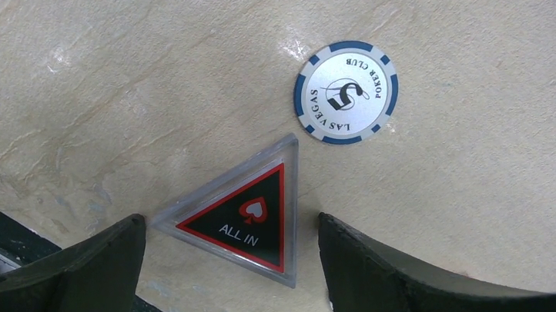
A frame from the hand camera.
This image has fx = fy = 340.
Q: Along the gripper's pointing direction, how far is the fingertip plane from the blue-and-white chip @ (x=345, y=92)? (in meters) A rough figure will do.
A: 0.03 meters
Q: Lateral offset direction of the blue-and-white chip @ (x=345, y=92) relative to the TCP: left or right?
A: right
